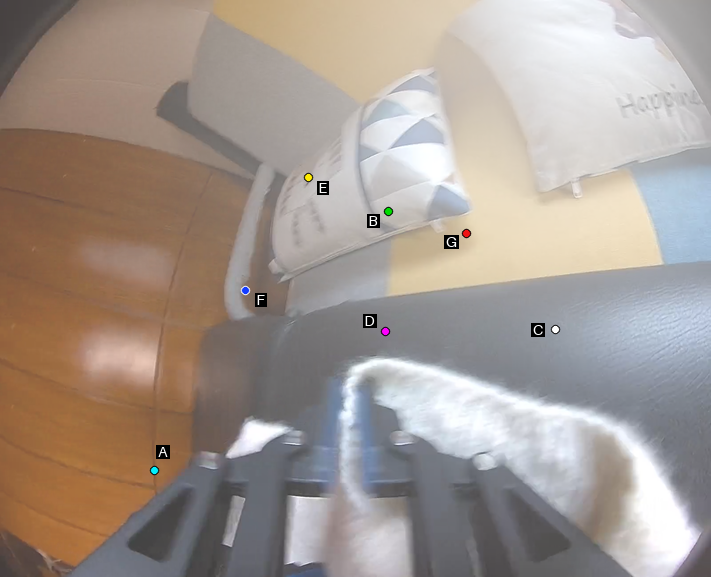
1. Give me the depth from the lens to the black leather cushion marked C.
73 mm
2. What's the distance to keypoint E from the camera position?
515 mm
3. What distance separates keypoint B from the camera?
353 mm
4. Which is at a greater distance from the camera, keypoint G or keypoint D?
keypoint G
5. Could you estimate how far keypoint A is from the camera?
828 mm
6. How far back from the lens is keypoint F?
679 mm
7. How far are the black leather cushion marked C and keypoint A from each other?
1399 mm
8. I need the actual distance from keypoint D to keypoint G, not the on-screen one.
237 mm
